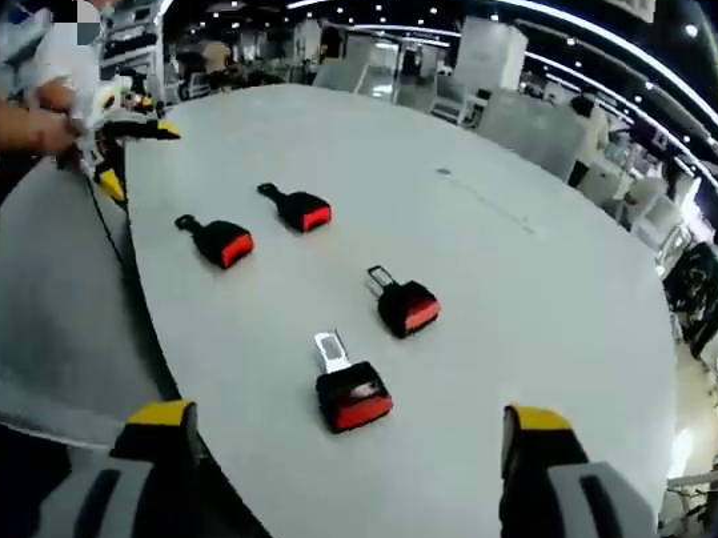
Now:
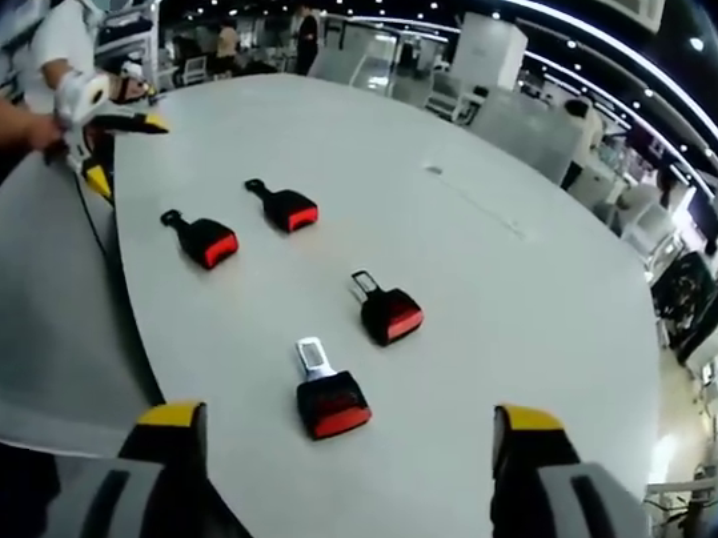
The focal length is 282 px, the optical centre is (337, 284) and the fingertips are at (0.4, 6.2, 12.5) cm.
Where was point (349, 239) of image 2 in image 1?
[363, 237]
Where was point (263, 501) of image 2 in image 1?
[285, 499]
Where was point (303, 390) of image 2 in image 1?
[322, 383]
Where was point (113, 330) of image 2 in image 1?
[129, 330]
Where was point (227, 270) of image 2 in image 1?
[243, 270]
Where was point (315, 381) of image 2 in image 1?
[334, 373]
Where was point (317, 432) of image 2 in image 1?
[338, 424]
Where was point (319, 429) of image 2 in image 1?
[339, 421]
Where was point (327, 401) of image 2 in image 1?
[348, 393]
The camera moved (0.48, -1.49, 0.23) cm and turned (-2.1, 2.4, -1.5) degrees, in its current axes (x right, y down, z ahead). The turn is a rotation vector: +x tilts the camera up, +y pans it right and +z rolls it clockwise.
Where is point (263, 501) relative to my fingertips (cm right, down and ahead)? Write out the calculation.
Same point in image 1: (285, 499)
Lens distortion: too large to triangulate
Estimated depth ~ 15.8 cm
Right of the camera ~ -5.6 cm
Down from the camera ~ 16.2 cm
Offset = (right, down, depth) - fingertips = (-5.6, 16.2, 15.8) - (0.4, 6.2, 12.5) = (-6.0, 10.0, 3.3) cm
Would closing now pinch that exact spot? no
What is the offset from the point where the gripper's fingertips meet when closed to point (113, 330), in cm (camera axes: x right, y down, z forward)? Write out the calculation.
Same point in image 1: (129, 330)
Lens distortion: too large to triangulate
Estimated depth ~ 22.6 cm
Right of the camera ~ -23.7 cm
Down from the camera ~ 5.0 cm
Offset = (right, down, depth) - fingertips = (-23.7, 5.0, 22.6) - (0.4, 6.2, 12.5) = (-24.1, -1.2, 10.1) cm
Would closing now pinch that exact spot? no
